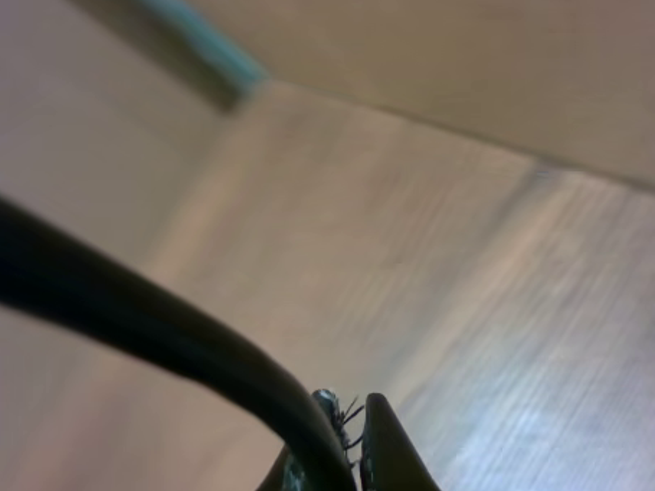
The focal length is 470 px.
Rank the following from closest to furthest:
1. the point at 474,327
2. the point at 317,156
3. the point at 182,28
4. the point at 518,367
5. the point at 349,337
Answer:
the point at 518,367, the point at 474,327, the point at 349,337, the point at 317,156, the point at 182,28

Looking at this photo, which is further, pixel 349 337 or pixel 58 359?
pixel 58 359

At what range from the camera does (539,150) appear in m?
0.324

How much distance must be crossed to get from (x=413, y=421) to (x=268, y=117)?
370 mm

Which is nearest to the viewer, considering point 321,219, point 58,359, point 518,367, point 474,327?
point 518,367

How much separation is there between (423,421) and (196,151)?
0.426 metres

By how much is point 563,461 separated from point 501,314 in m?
0.094

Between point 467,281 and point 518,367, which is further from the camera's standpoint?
point 467,281

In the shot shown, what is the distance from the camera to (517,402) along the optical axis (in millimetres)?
284

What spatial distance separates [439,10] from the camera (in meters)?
0.245

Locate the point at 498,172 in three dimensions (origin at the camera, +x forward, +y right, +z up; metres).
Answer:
(0.347, 0.131, 0.056)

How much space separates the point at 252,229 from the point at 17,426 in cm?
38.2

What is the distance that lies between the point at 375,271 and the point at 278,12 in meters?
0.221

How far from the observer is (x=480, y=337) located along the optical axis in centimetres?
31.3

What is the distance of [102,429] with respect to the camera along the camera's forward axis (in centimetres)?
51.6

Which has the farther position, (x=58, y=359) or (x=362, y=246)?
(x=58, y=359)

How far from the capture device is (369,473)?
0.064 meters

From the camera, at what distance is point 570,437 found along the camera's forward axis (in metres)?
0.261

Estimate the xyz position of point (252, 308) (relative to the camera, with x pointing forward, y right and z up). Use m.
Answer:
(0.449, -0.070, -0.060)

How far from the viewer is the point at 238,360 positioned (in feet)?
0.177

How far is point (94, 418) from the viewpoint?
20.95 inches

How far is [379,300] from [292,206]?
14.7cm

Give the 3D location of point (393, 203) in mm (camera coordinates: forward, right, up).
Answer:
(394, 57, 35)
